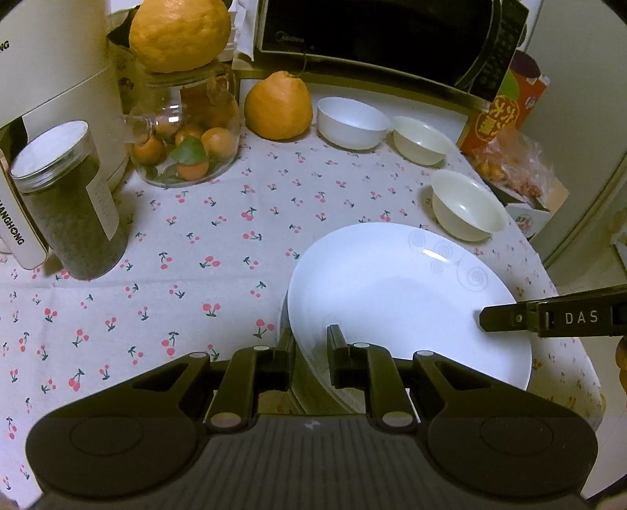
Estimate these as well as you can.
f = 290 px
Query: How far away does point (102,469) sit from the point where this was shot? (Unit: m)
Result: approx. 0.035m
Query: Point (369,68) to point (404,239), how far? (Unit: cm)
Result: approx. 29.5cm
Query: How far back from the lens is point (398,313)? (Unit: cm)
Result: approx. 20.1cm
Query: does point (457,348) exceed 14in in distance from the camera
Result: no
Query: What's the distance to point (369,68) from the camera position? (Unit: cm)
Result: approx. 34.8cm
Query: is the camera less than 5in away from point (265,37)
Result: no
